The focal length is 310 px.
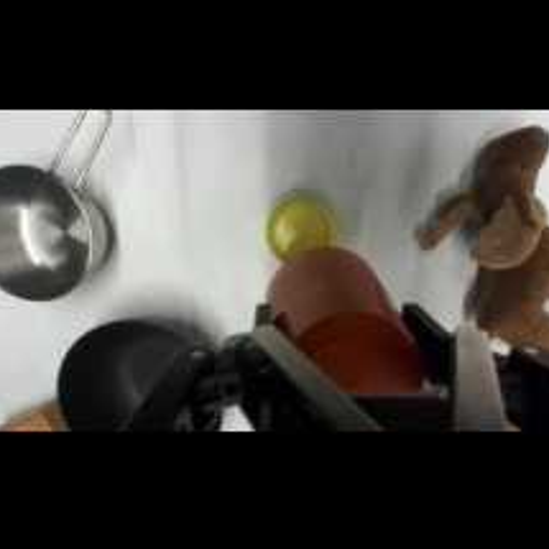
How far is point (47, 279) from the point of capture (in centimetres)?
34.9

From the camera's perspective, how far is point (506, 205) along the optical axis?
0.250 meters

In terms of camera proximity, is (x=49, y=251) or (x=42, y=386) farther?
(x=42, y=386)

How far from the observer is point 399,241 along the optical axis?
1.053 ft

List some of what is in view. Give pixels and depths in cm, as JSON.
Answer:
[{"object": "yellow cup", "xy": [302, 225], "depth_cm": 24.6}, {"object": "metal bowl", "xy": [42, 231], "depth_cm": 35.4}, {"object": "plush toy", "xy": [501, 228], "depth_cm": 25.3}, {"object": "orange cup", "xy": [348, 323], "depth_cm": 11.6}]

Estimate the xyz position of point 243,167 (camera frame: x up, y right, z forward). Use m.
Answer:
(0.112, -0.032, 0.321)

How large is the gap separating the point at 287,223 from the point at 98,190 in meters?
0.229

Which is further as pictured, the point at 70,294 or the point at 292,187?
the point at 70,294

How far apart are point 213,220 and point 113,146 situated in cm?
13.1

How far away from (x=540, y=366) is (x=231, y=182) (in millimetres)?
291

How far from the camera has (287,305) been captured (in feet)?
0.465

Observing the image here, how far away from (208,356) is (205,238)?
0.249 meters

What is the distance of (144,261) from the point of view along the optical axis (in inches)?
13.80

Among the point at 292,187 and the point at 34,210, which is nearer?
the point at 292,187

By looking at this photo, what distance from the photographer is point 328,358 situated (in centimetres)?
11.6

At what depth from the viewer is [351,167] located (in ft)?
1.023

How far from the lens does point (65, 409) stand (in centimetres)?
32.7

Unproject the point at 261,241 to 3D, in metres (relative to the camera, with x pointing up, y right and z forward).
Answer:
(0.036, -0.014, 0.334)
